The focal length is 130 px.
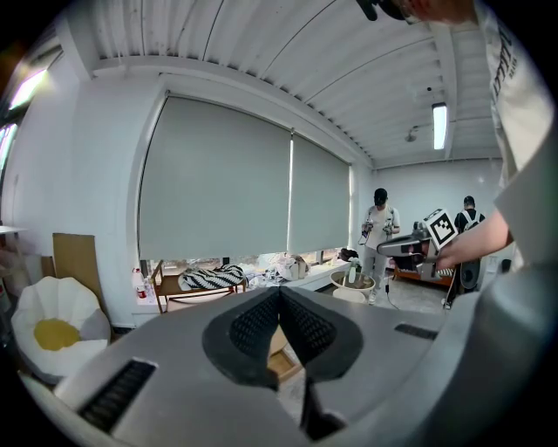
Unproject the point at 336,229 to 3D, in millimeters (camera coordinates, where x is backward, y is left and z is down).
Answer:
(-2476, -1122, 103)

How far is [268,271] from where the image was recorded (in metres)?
1.743

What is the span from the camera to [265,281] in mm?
1552

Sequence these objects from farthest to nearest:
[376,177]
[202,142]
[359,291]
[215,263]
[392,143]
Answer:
[376,177], [392,143], [215,263], [359,291], [202,142]

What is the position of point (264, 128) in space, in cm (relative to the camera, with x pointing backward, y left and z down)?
(-152.9, 19.1, -126.5)

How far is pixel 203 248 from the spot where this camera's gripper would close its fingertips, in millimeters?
1403

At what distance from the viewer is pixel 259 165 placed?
153.6cm

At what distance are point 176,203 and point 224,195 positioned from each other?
492mm

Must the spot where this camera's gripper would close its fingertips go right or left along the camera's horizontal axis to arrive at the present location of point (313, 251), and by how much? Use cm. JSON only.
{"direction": "right", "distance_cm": 56.4}

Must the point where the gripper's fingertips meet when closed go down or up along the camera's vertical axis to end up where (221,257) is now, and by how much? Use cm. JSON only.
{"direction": "down", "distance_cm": 30.9}

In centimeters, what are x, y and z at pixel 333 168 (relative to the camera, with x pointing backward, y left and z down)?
(-237.1, -106.6, -107.8)

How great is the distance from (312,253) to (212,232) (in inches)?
70.64

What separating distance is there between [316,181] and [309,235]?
90.2 centimetres

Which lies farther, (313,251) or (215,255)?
(313,251)

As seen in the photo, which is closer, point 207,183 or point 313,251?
point 207,183

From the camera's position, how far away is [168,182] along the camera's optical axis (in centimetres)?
102.8

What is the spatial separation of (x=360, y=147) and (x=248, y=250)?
124.35 inches

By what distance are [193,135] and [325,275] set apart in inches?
104.48

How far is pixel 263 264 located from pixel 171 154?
1763 millimetres

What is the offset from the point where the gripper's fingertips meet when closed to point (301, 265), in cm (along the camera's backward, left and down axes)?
(-163.7, -29.6, 52.0)

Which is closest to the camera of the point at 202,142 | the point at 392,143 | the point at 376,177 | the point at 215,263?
the point at 202,142

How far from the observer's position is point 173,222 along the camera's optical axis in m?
1.084

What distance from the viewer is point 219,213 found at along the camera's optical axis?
1325mm

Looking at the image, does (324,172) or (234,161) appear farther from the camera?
(324,172)

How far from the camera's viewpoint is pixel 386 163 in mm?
2736

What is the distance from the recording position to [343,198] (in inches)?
101.63

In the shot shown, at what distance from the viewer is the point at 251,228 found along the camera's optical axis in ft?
5.030
